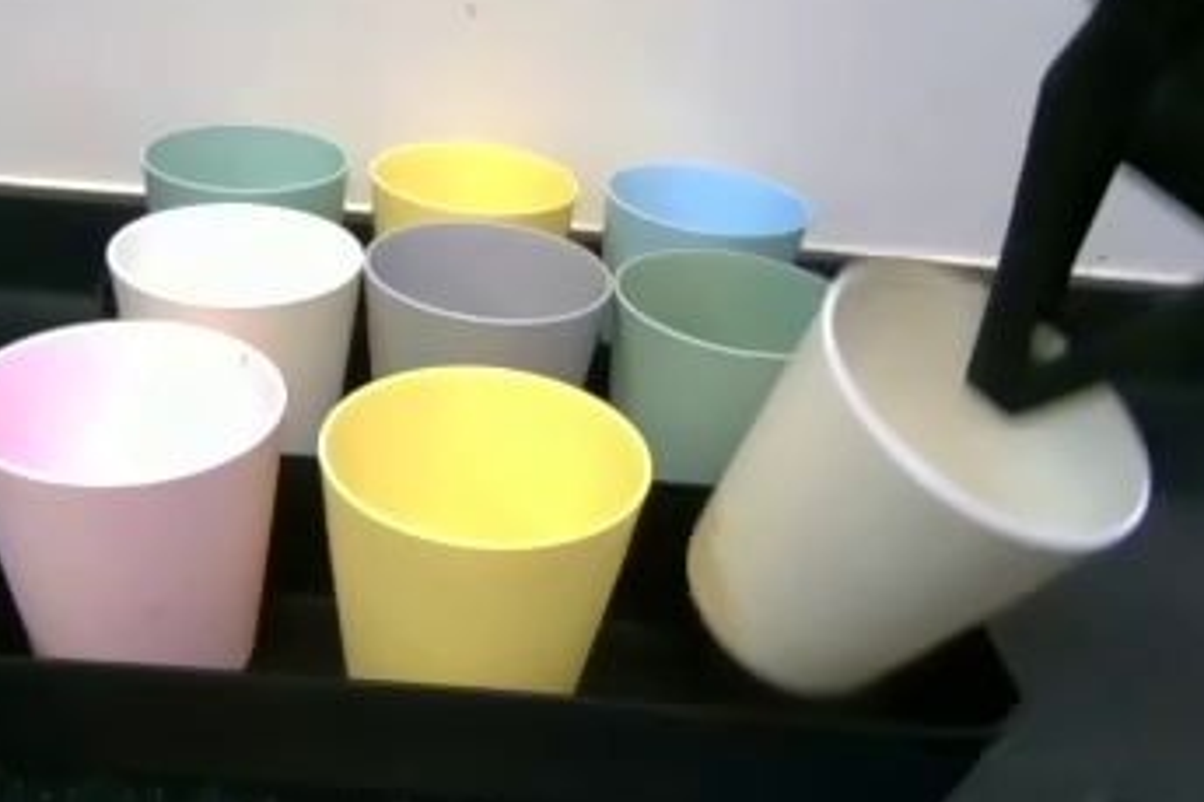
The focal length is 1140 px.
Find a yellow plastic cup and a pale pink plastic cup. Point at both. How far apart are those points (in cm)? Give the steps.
Yellow plastic cup: at (488, 471), depth ≈ 29.6 cm
Pale pink plastic cup: at (113, 418), depth ≈ 29.5 cm
Gap in the image plane ≈ 9.8 cm
Depth gap = 29.6 - 29.5 = 0.1 cm
Straight-line distance = √(gap in the image plane² + depth gap²) = √(9.8² + 0.1²) = 9.8 cm
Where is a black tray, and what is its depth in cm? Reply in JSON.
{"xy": [673, 737], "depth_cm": 26.3}
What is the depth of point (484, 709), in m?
0.26
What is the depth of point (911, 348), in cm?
26.8
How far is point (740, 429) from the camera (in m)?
0.32
